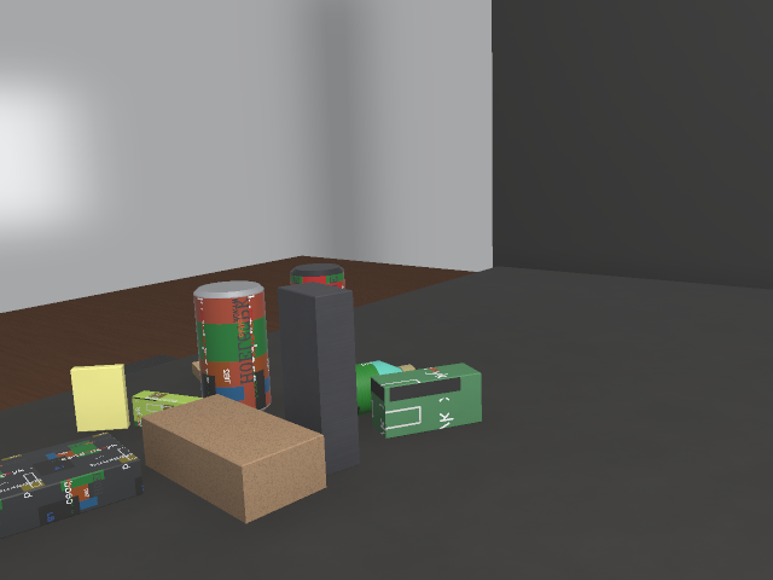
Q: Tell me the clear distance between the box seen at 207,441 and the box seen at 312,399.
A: 0.011 metres
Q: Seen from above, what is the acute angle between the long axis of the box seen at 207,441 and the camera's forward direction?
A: 45°
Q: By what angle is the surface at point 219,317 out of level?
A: 90°
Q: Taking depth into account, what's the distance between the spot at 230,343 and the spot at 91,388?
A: 0.131 metres
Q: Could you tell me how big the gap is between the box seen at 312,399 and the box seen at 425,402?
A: 0.048 metres
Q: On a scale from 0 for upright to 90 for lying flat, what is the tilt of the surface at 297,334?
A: 0°
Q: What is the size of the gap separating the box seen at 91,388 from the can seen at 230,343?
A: 0.068 metres
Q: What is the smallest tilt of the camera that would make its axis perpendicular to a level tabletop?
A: 79°
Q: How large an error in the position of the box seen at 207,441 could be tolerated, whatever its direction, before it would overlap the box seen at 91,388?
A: 0.089 metres
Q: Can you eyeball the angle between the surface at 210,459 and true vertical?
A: 1°
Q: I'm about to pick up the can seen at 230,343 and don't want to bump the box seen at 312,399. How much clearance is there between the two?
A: 0.100 metres
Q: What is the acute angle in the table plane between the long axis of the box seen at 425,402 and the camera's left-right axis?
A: 21°
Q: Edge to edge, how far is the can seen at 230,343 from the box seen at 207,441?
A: 0.047 metres
